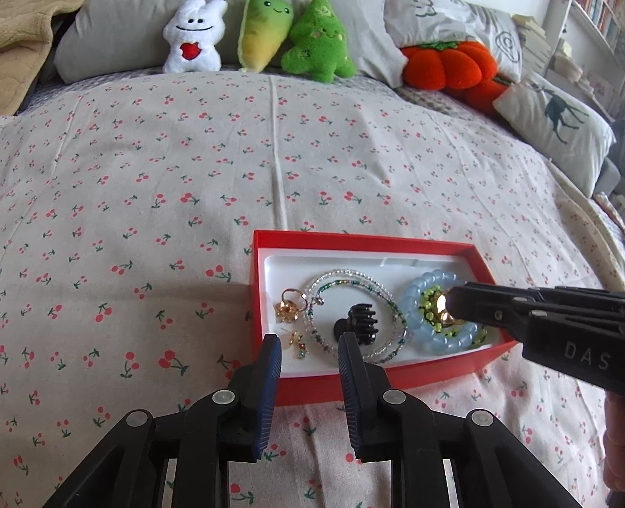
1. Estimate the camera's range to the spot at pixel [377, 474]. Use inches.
5.5
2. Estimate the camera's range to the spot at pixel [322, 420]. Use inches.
6.1
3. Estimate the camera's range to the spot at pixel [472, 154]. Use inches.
16.7
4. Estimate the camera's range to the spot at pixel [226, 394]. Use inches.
3.0
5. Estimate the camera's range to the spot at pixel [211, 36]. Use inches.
15.9
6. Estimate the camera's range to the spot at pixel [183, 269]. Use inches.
7.9
